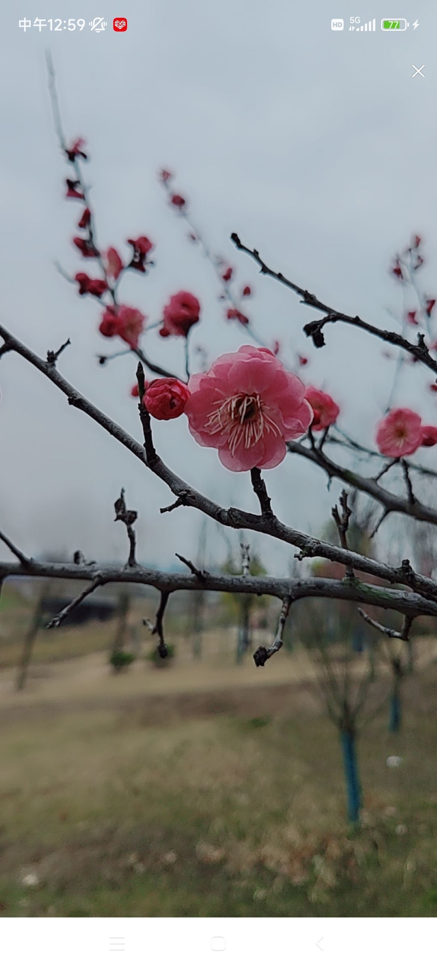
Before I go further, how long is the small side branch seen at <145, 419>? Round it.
0.02 metres
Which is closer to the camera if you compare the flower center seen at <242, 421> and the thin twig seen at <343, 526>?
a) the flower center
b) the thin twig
a) the flower center
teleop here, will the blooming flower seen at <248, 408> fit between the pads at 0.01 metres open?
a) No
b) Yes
a) No
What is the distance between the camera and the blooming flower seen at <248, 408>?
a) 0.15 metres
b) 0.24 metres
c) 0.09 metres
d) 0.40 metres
a) 0.15 metres
